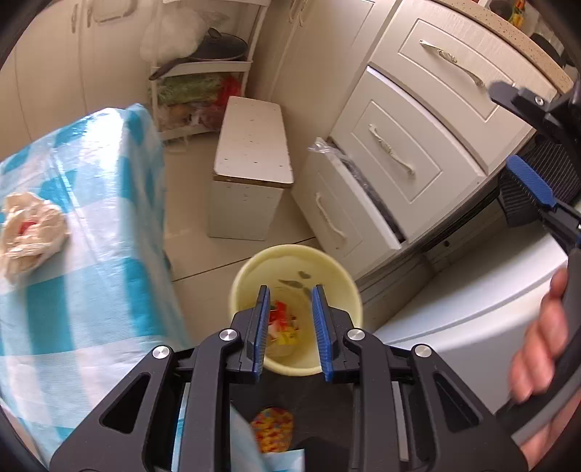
How far does the camera sit from the spot at (415, 351) (inches)?

2.5

Tell me: the spot at (333, 162) or the spot at (409, 268), which is nearer the camera?

spot at (333, 162)

What's the range from the camera to the spot at (224, 423) (inches)?

1.6

In this picture, how far from the camera is the spot at (191, 323) (inches)?

19.2

Find the depth of the spot at (151, 86). (in inches)

20.1

Would the spot at (427, 75) be more than 8 inches from the camera in this shot? (yes/no)

Yes.

What's the 3D distance the spot at (415, 351) to the spot at (333, 162) (inches)?

19.0

